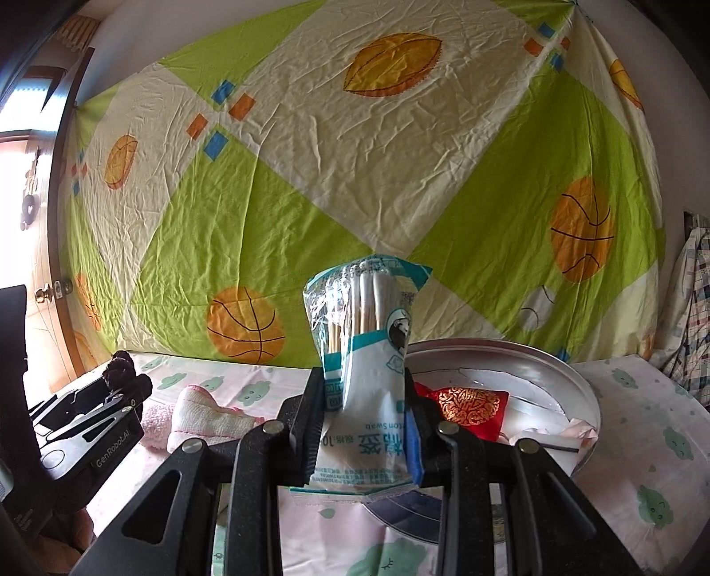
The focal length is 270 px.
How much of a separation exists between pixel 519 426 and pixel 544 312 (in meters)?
0.185

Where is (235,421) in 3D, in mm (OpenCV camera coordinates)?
(-132, 125, 253)

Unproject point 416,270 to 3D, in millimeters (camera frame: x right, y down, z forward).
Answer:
(28, -17, 129)

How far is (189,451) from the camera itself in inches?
2.39

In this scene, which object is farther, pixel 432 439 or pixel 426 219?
pixel 426 219

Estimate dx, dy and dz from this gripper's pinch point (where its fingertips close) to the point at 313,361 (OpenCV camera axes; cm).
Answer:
(-7.4, 5.6, 30.4)

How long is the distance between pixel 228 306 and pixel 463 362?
36.4 cm

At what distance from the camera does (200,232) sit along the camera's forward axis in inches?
14.31

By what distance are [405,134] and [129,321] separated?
649mm

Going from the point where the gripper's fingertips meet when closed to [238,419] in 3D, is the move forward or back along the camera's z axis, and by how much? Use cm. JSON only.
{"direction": "forward", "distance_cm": 13.1}

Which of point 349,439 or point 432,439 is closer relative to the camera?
point 432,439

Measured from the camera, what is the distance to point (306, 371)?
0.422 m

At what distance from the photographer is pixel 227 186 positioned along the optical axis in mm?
338

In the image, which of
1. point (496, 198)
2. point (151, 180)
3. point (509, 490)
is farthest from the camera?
point (151, 180)

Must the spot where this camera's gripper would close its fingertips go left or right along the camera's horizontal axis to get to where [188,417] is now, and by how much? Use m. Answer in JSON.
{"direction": "left", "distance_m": 0.182}

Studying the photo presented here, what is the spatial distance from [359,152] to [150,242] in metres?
0.397

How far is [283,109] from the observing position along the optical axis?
0.298 m

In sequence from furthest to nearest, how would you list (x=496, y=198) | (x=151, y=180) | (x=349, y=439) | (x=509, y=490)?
1. (x=151, y=180)
2. (x=496, y=198)
3. (x=349, y=439)
4. (x=509, y=490)

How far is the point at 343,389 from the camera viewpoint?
0.106m

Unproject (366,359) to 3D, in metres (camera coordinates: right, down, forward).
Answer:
(0.003, 0.021, 0.106)

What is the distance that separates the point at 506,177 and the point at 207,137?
44.6 cm

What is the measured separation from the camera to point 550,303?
0.337 meters

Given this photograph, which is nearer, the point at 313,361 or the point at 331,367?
the point at 331,367

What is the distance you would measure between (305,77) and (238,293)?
340mm

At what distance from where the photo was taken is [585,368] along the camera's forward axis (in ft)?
1.051

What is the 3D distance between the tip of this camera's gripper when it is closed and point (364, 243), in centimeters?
24.3

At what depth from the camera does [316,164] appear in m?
0.317
